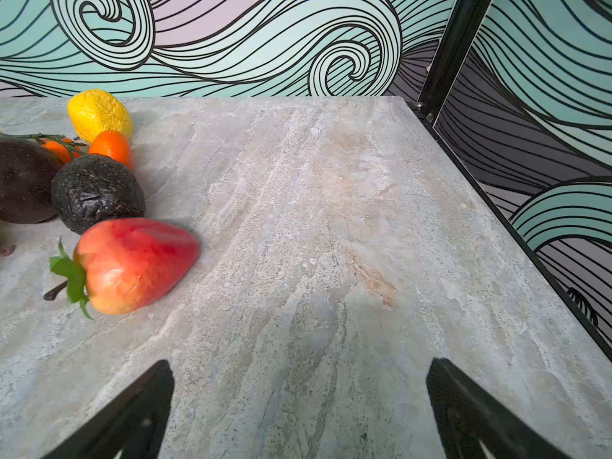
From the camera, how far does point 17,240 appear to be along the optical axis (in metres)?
0.20

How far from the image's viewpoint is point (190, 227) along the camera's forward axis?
222 mm

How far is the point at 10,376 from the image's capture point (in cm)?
14.3

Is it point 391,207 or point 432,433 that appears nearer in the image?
point 432,433

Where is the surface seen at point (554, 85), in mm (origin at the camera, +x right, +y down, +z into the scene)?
(256, -139, 274)

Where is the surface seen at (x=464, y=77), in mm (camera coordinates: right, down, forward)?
(228, -205, 379)

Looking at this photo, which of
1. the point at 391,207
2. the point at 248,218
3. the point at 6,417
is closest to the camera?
the point at 6,417

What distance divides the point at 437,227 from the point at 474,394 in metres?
0.20

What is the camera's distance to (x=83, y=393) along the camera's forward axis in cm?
14.2

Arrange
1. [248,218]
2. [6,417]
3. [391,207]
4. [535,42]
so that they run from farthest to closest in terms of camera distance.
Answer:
[535,42], [391,207], [248,218], [6,417]

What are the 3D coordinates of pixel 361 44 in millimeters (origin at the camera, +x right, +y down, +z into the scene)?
(84, -263, 395)

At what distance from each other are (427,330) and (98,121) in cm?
34.4

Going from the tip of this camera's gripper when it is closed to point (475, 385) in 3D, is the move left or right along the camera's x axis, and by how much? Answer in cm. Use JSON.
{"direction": "right", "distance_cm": 5.5}

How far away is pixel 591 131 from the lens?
0.25 metres

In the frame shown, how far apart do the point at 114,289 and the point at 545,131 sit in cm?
41.4

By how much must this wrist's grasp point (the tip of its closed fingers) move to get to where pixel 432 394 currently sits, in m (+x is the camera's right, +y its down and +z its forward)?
(0.057, 0.017, 0.018)

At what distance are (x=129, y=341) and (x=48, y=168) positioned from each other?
156 mm

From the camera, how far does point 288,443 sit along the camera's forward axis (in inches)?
5.53

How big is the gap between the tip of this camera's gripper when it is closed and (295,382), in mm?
74

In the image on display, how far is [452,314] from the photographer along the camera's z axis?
19.9cm

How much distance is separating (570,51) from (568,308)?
0.23m

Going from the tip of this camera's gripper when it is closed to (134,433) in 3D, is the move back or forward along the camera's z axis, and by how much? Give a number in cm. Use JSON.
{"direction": "back", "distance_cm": 1.8}

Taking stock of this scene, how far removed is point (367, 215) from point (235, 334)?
155mm

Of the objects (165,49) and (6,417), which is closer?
(6,417)

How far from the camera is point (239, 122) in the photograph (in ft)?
1.11

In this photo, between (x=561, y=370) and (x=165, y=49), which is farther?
(x=165, y=49)

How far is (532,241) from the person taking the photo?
0.973 ft
